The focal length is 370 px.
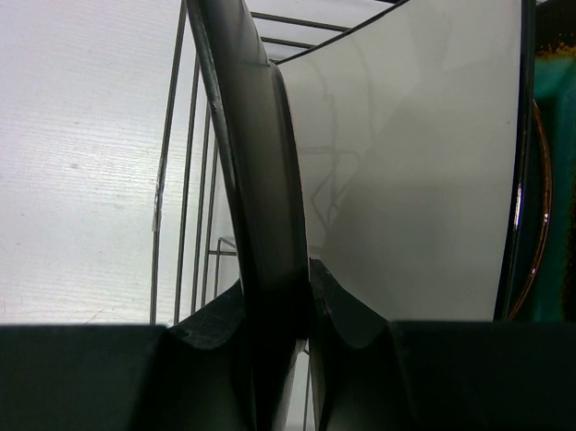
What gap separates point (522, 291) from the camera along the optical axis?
18.1 centimetres

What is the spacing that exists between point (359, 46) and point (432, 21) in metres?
0.05

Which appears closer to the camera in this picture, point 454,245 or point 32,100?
point 454,245

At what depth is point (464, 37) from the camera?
0.16 metres

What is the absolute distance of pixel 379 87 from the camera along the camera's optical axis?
0.683 ft

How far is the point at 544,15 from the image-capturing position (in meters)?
0.18

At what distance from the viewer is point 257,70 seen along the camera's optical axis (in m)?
0.10

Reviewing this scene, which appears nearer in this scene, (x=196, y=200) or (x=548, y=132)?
(x=548, y=132)

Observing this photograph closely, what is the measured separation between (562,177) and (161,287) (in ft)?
1.00

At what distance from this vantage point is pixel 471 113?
0.518ft

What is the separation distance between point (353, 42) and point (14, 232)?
31.7 centimetres

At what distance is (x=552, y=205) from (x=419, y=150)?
0.222 feet

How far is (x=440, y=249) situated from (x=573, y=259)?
0.06 meters

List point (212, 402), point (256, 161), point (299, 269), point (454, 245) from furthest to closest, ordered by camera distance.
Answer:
point (454, 245) → point (299, 269) → point (256, 161) → point (212, 402)

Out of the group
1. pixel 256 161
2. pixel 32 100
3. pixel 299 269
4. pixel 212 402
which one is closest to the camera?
pixel 212 402

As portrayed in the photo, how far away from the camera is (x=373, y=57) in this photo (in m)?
0.21

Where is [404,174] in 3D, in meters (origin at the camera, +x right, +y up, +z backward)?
(0.061, 0.021, -0.189)

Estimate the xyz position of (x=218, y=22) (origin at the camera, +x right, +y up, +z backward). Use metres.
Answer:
(-0.015, 0.043, -0.080)

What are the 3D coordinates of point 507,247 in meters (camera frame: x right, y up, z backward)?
(0.085, -0.013, -0.140)

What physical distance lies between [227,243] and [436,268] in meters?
0.21

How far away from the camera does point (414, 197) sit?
0.18 meters

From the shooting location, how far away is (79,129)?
315 mm

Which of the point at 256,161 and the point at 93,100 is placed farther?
the point at 93,100
